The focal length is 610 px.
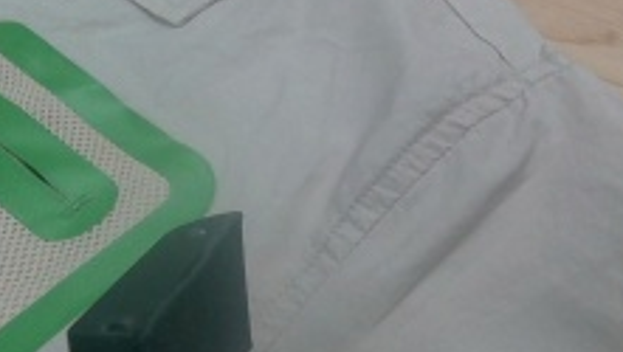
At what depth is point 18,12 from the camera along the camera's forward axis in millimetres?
182

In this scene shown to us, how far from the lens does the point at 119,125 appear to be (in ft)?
0.509

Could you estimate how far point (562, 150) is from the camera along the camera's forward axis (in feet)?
0.457

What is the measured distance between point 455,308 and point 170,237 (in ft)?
0.196

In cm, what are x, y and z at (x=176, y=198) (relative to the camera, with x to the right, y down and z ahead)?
(-2.9, 0.5, 14.0)

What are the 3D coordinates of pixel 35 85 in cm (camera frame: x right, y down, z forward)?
(-6.7, -2.2, 16.4)

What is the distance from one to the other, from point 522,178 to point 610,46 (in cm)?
5.3

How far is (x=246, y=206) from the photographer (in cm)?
13.6

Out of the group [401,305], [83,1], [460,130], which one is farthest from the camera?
[83,1]

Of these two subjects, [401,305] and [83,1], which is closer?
[401,305]

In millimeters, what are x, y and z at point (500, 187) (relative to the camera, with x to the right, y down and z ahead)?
(43, 3, 135)

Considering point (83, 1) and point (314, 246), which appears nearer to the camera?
point (314, 246)

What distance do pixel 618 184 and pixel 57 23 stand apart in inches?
5.91

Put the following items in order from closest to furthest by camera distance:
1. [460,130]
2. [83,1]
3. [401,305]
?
[401,305] < [460,130] < [83,1]

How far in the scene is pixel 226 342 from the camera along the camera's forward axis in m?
0.088

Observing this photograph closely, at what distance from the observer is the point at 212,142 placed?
0.149m

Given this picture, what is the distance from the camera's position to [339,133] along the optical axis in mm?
144

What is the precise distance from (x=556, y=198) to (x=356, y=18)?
0.233ft

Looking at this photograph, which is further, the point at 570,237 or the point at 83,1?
the point at 83,1

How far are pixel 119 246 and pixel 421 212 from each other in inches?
2.52

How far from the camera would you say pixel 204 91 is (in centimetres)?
15.8

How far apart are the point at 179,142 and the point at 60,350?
2.10 inches

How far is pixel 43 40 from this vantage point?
17.3 centimetres
